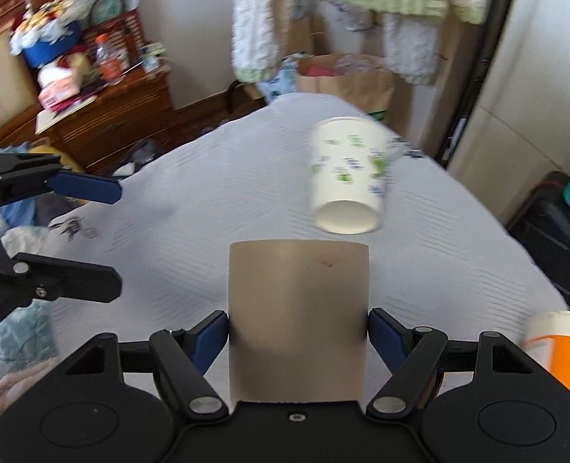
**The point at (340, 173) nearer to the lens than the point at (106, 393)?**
no

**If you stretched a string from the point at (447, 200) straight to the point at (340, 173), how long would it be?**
roughly 0.130 meters

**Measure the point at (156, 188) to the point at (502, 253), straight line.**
roughly 0.343 meters

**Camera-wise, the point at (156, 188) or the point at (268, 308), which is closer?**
the point at (268, 308)

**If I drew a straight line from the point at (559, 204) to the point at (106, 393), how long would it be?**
roughly 0.788 meters

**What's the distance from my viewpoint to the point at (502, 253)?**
roughly 0.242 meters

